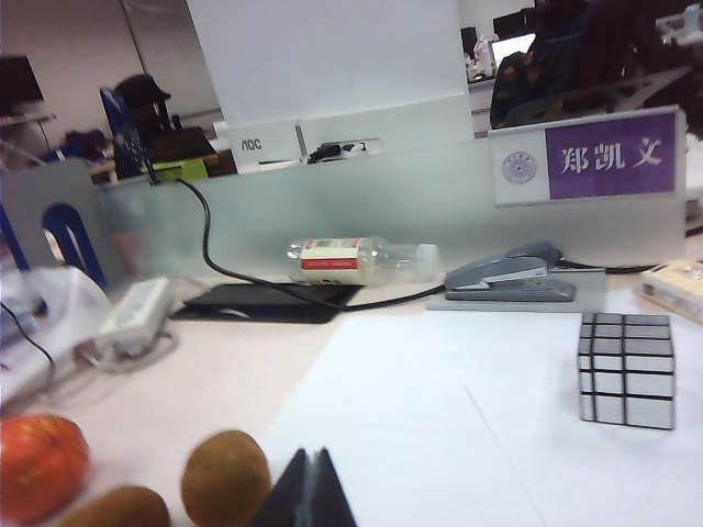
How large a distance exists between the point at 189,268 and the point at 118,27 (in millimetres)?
4619

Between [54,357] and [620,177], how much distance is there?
2.176 feet

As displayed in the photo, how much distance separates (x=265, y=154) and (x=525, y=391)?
0.719m

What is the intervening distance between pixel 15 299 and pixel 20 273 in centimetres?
11.9

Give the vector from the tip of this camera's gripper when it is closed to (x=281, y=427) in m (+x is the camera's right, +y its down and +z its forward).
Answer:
(-0.056, 0.105, 0.332)

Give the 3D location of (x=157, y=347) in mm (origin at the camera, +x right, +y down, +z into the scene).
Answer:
(-250, 107, 627)

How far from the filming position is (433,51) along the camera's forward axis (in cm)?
68.9

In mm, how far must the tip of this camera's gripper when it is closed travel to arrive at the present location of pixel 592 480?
286

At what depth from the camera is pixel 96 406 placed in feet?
1.730

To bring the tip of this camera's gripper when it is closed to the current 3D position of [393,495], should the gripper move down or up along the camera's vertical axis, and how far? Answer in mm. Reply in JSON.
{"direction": "down", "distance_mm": 119}

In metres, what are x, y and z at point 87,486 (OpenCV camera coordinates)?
(-0.221, 0.184, 0.410)

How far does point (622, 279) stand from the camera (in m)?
0.542

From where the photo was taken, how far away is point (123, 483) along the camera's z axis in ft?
1.328

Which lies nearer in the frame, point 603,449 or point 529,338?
point 603,449

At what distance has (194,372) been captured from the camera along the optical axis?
0.553m

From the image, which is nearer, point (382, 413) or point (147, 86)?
point (382, 413)

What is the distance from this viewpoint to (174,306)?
2.462 feet

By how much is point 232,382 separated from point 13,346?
0.333m

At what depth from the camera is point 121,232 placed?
0.897 metres

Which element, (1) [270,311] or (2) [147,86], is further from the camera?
(2) [147,86]

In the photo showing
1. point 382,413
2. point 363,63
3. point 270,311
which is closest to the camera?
point 382,413

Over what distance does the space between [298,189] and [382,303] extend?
221 millimetres

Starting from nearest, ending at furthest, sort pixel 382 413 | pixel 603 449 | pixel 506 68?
1. pixel 603 449
2. pixel 382 413
3. pixel 506 68

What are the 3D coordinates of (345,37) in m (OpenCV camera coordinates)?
(-0.019, -0.337, 0.753)

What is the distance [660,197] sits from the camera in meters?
0.522

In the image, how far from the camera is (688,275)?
0.461 meters

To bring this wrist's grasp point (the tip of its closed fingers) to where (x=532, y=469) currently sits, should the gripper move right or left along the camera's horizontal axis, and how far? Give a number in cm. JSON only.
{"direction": "right", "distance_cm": 12.4}
